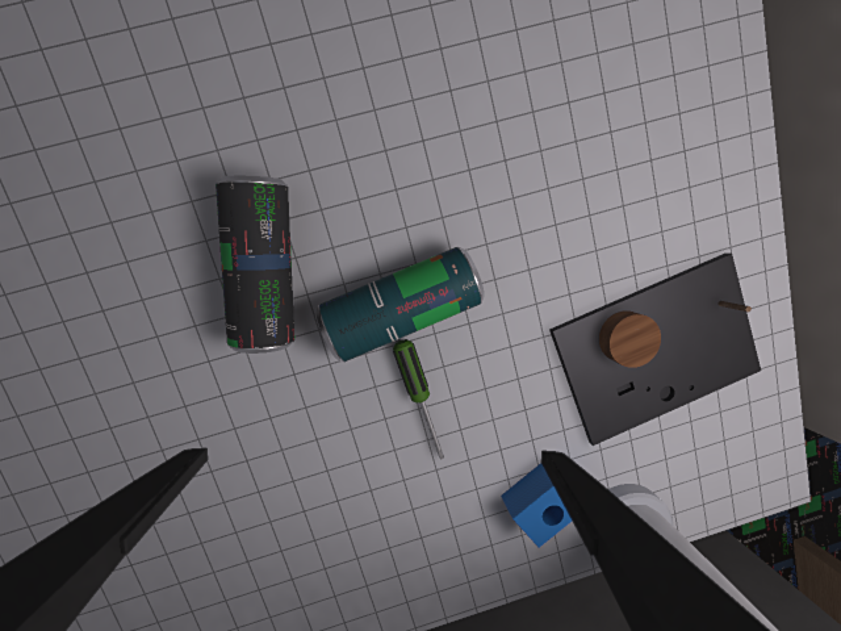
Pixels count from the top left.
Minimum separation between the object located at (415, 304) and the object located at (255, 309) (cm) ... 1.9cm
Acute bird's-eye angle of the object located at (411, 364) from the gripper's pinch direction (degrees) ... 71°
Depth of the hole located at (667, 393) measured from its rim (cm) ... 0.7cm
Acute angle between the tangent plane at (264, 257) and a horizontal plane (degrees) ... 25°
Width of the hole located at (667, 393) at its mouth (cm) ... 1.6cm
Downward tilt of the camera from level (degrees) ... 78°
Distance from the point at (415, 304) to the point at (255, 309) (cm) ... 12.3cm
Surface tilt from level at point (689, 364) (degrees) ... 0°
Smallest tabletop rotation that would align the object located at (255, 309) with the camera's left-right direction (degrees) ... 90°
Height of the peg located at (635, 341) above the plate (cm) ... 2.0cm
